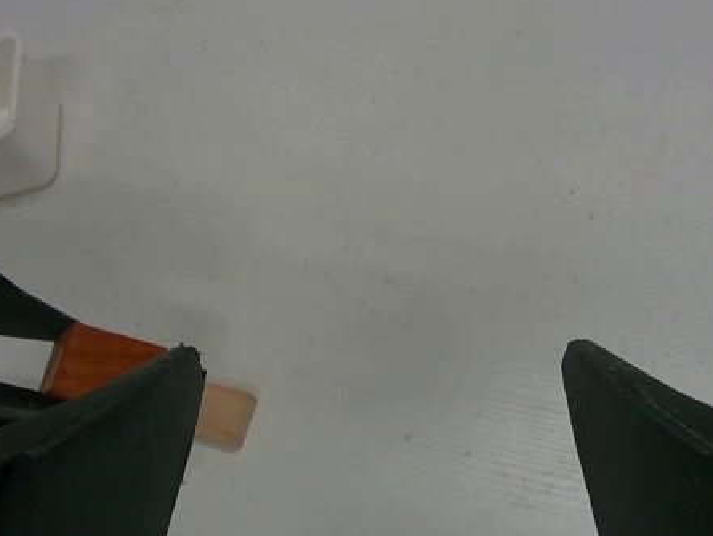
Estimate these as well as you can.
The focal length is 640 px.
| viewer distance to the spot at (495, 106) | 17 in. |
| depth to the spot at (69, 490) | 4 in. |
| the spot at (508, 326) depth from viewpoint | 14 in. |
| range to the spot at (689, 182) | 15 in. |
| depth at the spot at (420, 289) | 15 in. |
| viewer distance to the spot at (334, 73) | 18 in. |
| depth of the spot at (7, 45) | 18 in. |
